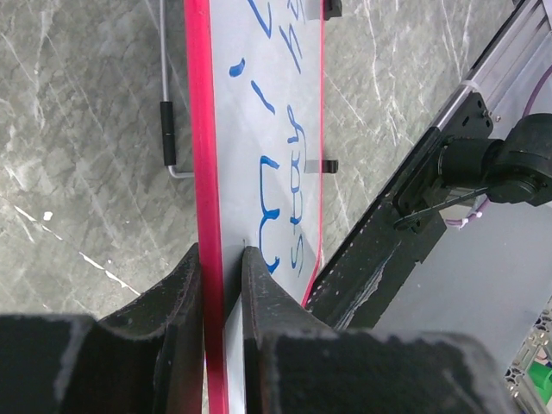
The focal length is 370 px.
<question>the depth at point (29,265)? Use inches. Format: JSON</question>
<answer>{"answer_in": 10.5}</answer>
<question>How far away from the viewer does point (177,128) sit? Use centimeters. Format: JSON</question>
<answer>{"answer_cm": 31.3}</answer>
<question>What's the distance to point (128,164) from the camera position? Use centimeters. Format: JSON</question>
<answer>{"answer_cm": 29.6}</answer>
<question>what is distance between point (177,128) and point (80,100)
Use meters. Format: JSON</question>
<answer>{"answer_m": 0.078}</answer>
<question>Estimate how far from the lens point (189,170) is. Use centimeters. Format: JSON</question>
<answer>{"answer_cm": 32.7}</answer>
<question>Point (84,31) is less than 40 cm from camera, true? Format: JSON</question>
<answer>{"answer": true}</answer>
